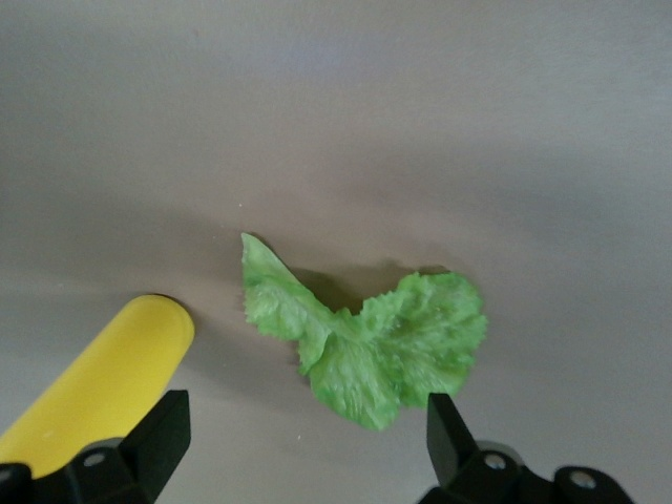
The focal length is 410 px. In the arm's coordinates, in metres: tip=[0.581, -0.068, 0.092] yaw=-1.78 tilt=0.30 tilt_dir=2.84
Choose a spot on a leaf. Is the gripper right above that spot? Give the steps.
Leaf: at (369, 336)
Where the gripper would land: (322, 298)
Gap right in the picture ≈ 0.027 m
Gap up in the picture ≈ -0.018 m
Picture right, in the arm's axes = (cos(yaw), sin(yaw)) = (cos(-1.78), sin(-1.78)) = (-0.208, -0.978)
Picture up, in the arm's axes = (-sin(yaw), cos(yaw)) = (0.978, -0.208)
Move = gap right * picture right + gap up * picture up = 0.027 * (-0.208, -0.978) + (-0.018) * (0.978, -0.208) = (-0.023, -0.023) m
Target = tip + move = (0.581, -0.068) + (-0.023, -0.023) = (0.558, -0.091) m
Length of the move = sqrt((-0.023)^2 + (-0.023)^2) = 0.033 m
Lined up (within 0.02 m)? 0.033 >= 0.02, so no
